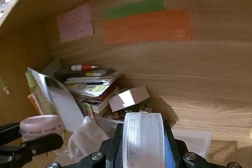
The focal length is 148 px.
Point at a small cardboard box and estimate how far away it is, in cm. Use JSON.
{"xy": [130, 98], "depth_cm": 30.4}
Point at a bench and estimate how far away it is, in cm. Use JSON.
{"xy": [237, 150], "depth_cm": 24.8}
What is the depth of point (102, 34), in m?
0.330
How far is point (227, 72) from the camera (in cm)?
25.7
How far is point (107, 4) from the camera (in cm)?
28.2
